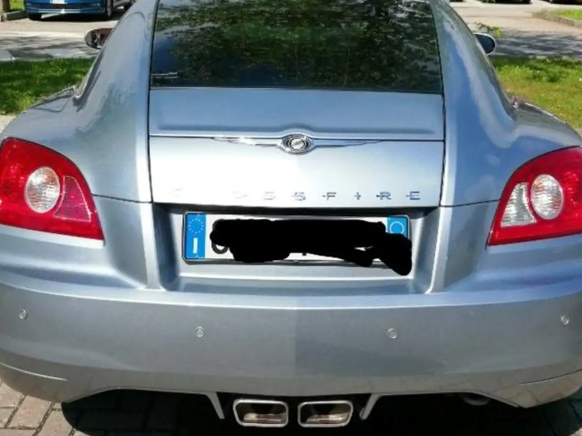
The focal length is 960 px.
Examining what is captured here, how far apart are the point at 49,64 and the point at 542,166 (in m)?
10.3

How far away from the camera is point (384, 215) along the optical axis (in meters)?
2.79

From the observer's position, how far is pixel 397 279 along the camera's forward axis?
2.80 m

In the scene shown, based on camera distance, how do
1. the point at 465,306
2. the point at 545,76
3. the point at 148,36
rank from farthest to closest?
the point at 545,76 > the point at 148,36 > the point at 465,306

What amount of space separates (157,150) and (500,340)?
113cm

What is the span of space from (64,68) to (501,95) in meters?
9.31

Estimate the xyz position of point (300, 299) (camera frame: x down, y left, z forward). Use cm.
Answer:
(23, -3, 271)

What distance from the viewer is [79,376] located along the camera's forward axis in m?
2.84

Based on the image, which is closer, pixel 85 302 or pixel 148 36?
pixel 85 302

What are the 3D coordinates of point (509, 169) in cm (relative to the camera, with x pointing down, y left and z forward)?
(-15, -65, 289)

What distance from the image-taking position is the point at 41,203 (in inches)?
116

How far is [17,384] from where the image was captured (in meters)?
3.00

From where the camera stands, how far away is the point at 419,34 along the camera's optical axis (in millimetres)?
3662

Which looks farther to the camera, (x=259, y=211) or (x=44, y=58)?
(x=44, y=58)

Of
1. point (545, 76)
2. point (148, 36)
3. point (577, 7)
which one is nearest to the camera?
point (148, 36)

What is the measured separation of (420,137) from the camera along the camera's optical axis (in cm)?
284

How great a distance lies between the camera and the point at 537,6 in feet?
113

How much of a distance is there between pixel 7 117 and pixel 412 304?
21.9 ft

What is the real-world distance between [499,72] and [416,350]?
32.7 ft

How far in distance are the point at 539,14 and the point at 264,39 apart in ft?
83.8

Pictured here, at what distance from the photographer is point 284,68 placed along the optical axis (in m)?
3.32

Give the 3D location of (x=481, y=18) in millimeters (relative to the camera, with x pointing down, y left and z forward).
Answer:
(-5582, -5331, 26852)

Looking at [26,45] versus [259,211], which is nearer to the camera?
[259,211]
